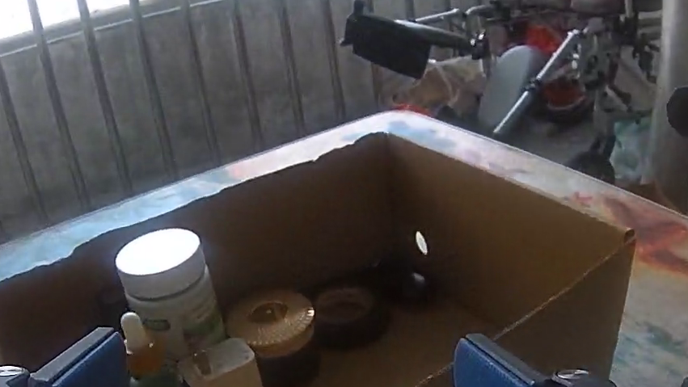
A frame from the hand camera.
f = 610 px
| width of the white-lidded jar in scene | 5.5 centimetres |
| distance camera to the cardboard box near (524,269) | 37.6 centimetres |
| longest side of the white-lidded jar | 8.6 centimetres |
